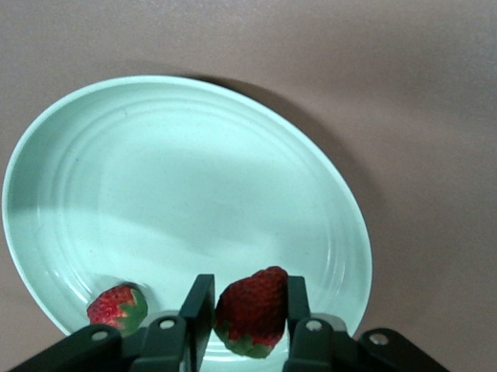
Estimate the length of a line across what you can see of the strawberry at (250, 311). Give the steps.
Physical span ≈ 3.1 cm
Edge pixels: (248, 356), (253, 274)
Apparent span = √((253 - 248)² + (356 - 274)²) = 82 px
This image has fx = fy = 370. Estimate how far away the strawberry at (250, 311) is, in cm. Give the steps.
Distance = focal length · physical span / apparent span = 370 · 3.1 / 82 = 14.0 cm
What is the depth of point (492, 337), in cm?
21.4
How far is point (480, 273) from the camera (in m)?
0.199
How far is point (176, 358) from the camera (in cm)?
9.6
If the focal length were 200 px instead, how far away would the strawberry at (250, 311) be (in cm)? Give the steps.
Distance = focal length · physical span / apparent span = 200 · 3.1 / 82 = 7.6 cm
